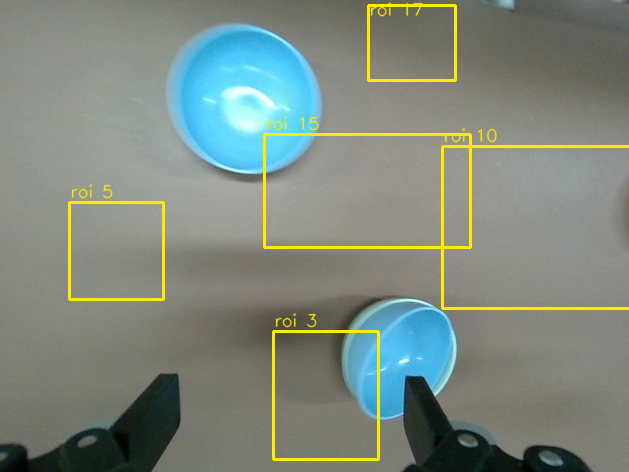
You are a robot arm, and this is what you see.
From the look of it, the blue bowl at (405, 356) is 45.8 centimeters from the camera.
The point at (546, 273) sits 51.1 centimeters from the camera.
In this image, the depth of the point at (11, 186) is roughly 36.6 centimeters.
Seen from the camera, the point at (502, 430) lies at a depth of 53.1 centimeters.
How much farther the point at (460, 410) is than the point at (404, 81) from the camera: 7.8 centimeters.
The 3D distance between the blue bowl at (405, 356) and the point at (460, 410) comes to 13.7 centimeters.
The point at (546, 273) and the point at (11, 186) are 63.1 centimeters apart.
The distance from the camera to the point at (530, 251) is 50.0 centimeters.
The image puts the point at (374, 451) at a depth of 49.2 centimeters.
